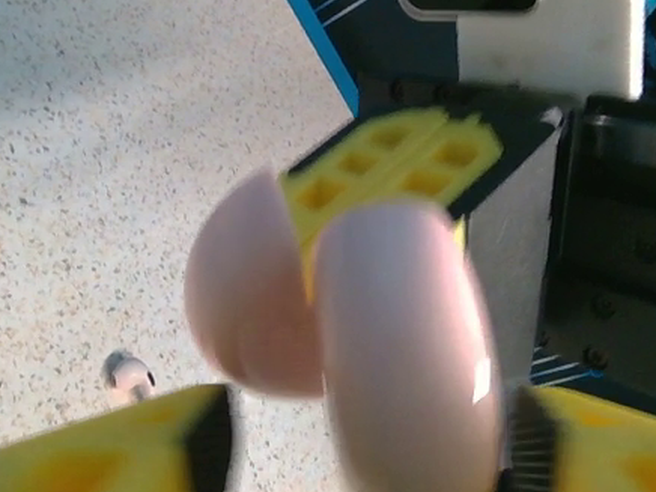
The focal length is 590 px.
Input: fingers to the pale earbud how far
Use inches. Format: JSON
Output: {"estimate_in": 9.2}
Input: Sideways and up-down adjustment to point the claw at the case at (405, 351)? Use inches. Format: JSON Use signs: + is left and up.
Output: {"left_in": -0.2, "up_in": 0.9}
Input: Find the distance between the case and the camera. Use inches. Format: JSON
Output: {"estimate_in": 2.9}
